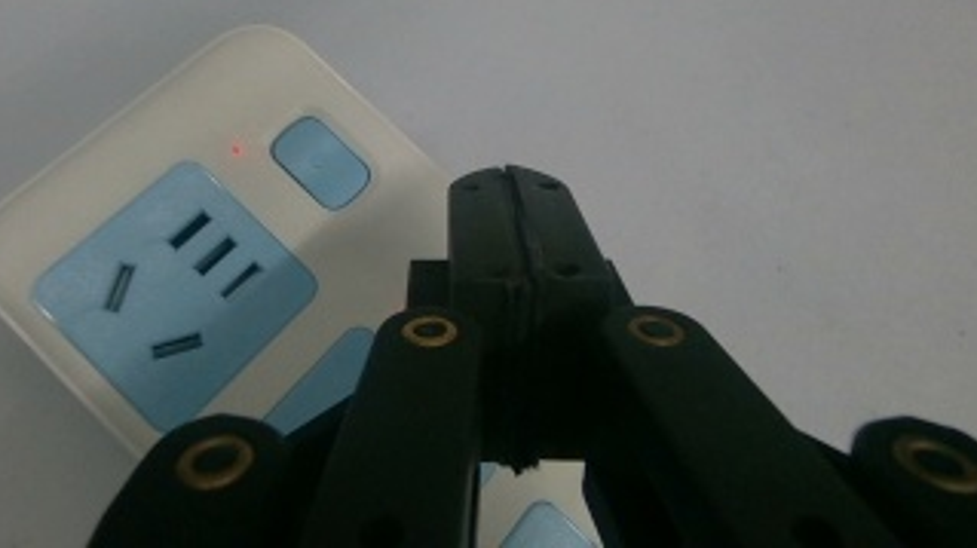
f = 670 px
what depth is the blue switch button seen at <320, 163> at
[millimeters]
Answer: 122
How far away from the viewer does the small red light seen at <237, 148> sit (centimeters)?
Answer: 12.0
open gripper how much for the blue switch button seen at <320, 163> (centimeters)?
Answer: 1.1
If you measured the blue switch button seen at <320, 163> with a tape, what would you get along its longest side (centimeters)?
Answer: 1.8
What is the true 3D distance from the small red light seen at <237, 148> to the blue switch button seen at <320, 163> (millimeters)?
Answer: 15
